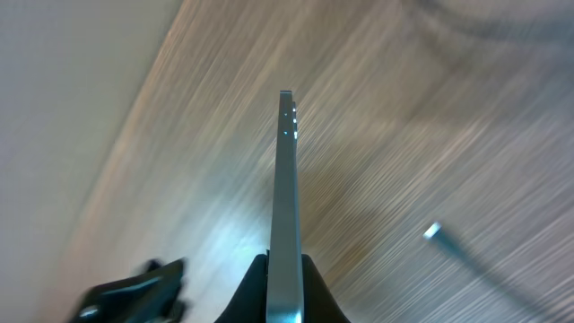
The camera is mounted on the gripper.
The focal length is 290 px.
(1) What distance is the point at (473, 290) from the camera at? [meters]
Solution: Its depth is about 0.251m.
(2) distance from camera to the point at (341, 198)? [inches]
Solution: Depth: 11.9in.
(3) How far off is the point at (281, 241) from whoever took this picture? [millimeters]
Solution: Its depth is about 83mm.
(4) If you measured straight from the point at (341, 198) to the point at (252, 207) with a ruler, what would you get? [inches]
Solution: My estimate is 4.4in.
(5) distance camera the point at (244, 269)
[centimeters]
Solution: I'd estimate 36.5cm.
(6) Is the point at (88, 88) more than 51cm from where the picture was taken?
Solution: no
